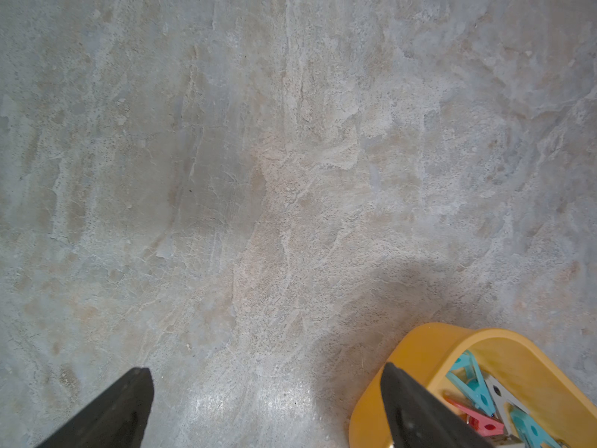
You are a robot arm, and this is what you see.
Between the spot at pixel (x=135, y=310) and the spot at pixel (x=472, y=161), the one closer to the camera is the spot at pixel (x=135, y=310).
The range from the camera to the spot at pixel (x=366, y=358) is 0.231 meters.
The distance from the camera to the spot at pixel (x=334, y=395) is 0.221 meters.
Seen from the camera, the spot at pixel (x=287, y=173) lies at a depth of 0.227 meters.
Measured from the camera, the spot at pixel (x=307, y=105) is 0.237 meters away.
The spot at pixel (x=135, y=310) lies at a distance from the spot at pixel (x=334, y=395) of about 0.182 meters.
